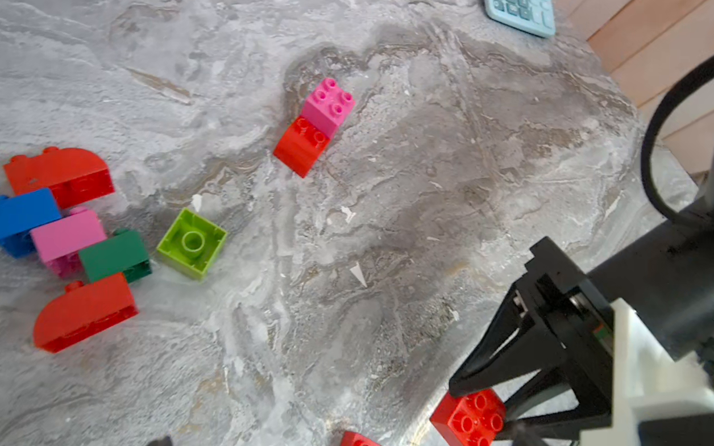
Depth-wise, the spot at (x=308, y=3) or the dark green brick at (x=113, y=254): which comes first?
The dark green brick at (x=113, y=254) is nearer the lens.
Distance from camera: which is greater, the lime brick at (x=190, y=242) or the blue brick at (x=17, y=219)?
the lime brick
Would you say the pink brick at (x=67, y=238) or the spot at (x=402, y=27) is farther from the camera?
The spot at (x=402, y=27), it's more distant.
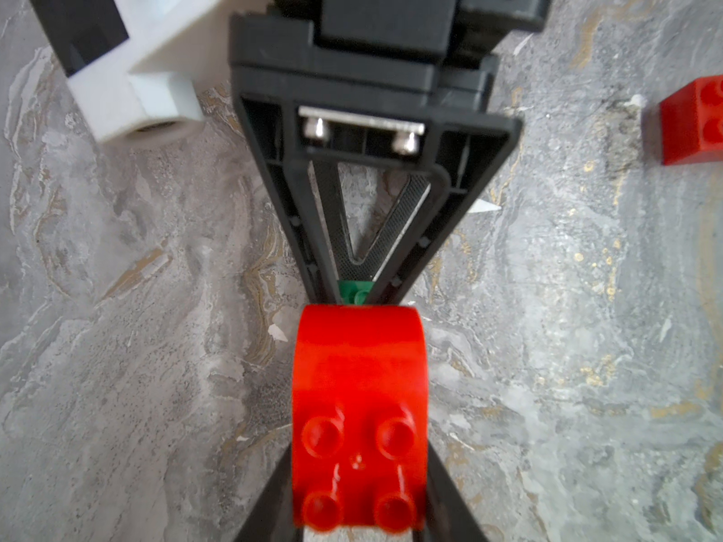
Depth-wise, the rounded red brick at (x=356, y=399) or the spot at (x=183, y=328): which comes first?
The rounded red brick at (x=356, y=399) is nearer the lens.
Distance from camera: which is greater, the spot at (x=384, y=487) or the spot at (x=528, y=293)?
the spot at (x=528, y=293)
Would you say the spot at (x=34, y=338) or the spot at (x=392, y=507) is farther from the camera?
The spot at (x=34, y=338), it's more distant.
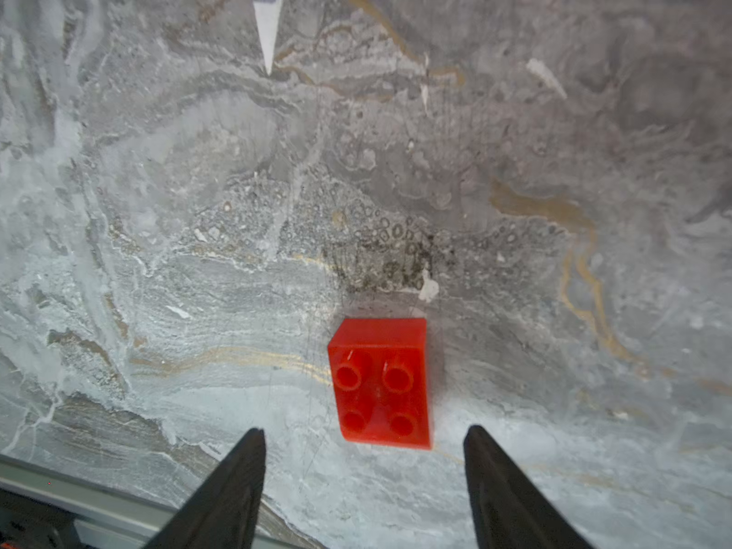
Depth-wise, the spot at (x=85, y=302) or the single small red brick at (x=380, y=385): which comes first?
The single small red brick at (x=380, y=385) is nearer the lens.
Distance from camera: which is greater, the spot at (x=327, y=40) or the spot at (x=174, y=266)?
the spot at (x=174, y=266)
